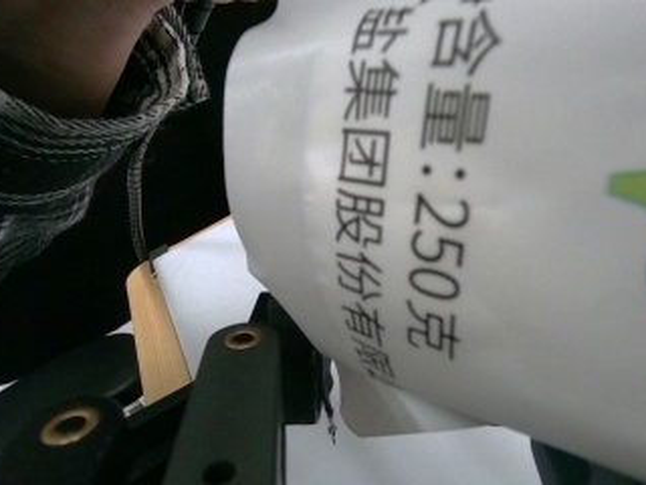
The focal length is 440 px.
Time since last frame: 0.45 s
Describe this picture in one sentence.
A close-up view shows a white package with black Chinese text and a bit of green, next to black mechanical parts, a strip of light wood and part of someone's arm in a dark patterned sleeve.

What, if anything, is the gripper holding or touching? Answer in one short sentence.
The black gripper parts appear to be against the white printed package, though it isn't clear whether they are gripping it.

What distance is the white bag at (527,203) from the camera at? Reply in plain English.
About 47 millimeters from the camera.

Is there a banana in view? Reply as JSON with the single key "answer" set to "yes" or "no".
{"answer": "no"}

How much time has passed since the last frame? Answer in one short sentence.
It has been 0.45 s since the last frame.

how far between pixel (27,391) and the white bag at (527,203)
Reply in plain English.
Around 453 millimeters.

